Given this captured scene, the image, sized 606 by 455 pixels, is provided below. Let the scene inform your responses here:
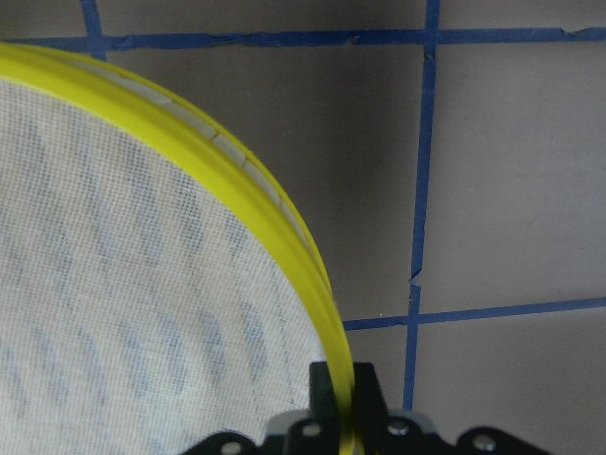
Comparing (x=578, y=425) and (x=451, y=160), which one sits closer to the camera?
(x=451, y=160)

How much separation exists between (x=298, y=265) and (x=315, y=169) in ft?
0.826

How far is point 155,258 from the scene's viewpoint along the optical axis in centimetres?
15.7

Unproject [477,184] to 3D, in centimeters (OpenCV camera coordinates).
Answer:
(14.5, -3.6, 38.0)

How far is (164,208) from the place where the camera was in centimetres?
14.9

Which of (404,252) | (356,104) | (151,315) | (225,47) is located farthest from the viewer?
(404,252)

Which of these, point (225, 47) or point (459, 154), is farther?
point (459, 154)

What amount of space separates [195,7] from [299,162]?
12.9 cm

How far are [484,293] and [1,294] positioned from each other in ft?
1.226

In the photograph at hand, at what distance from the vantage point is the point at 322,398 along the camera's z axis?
0.434 feet

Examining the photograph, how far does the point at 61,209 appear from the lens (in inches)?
6.02

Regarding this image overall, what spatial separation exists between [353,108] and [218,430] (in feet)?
0.824

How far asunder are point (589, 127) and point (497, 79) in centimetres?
9.4

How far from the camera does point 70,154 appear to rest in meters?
0.145

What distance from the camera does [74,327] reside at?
17.1 cm

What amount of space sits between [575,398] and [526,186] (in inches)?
9.84

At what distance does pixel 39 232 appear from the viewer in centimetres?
15.7

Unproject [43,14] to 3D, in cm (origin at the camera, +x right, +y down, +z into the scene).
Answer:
(-17.2, -14.2, 30.3)

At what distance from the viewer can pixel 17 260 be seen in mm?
161

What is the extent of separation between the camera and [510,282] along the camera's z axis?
1.363 ft

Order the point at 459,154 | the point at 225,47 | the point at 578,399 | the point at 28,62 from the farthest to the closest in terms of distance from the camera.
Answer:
1. the point at 578,399
2. the point at 459,154
3. the point at 225,47
4. the point at 28,62

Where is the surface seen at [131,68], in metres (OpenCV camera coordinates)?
(-0.120, -0.111, 0.320)

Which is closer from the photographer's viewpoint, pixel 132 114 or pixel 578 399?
pixel 132 114
